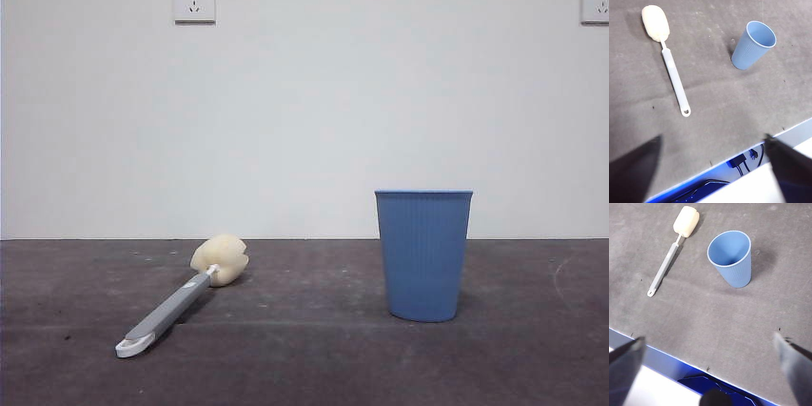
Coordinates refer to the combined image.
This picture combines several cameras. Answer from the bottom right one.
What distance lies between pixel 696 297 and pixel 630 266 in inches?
10.05

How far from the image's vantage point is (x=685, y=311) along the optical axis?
1.499ft

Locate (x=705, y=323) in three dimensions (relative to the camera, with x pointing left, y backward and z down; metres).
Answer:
(0.012, -0.428, 0.042)

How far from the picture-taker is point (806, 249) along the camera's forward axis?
1.366 feet

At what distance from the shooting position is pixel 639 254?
0.59m

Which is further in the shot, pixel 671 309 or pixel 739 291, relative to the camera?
pixel 671 309

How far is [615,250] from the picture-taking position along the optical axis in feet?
2.07

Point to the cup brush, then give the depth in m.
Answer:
[671, 247], 0.535 m

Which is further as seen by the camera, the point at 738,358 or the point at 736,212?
the point at 736,212

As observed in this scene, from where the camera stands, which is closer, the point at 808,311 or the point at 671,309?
the point at 808,311

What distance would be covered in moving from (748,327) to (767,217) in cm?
29.2

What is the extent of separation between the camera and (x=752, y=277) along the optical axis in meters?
0.43

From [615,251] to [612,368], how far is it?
63.2 centimetres

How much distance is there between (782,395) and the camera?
0.33 m

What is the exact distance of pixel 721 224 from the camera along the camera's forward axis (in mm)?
527

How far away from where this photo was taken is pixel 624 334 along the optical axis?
48.6cm

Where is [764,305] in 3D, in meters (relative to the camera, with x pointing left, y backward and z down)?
(-0.114, -0.401, 0.001)

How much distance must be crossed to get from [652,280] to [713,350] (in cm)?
26.9
